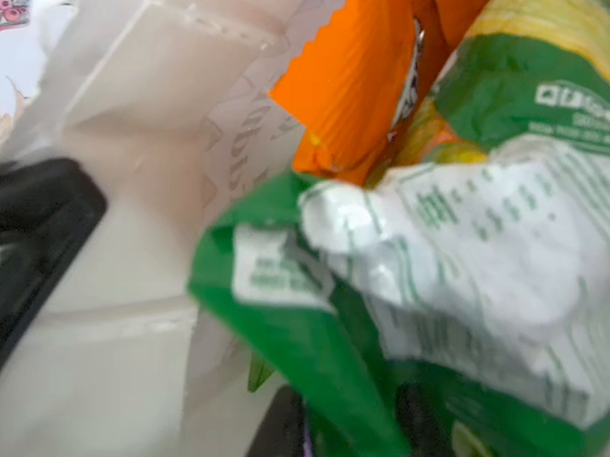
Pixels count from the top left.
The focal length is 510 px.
- The spot at (244, 428) closer than the spot at (130, 104)? (yes/no)
- No
- Which is closest to the camera between the spot at (26, 325) and the spot at (394, 455)?
- The spot at (394, 455)
- In this image, is the spot at (449, 431) over 21 centimetres away from the camera? (yes/no)
- No
- I need to know: is the spot at (441, 401) over 5.3 centimetres from the camera? (yes/no)
- Yes
- At what distance from the camera does the spot at (547, 12) appear?
- 8.6 centimetres
- what is distance between the spot at (26, 325) and the spot at (394, 455)
- 7.4 centimetres
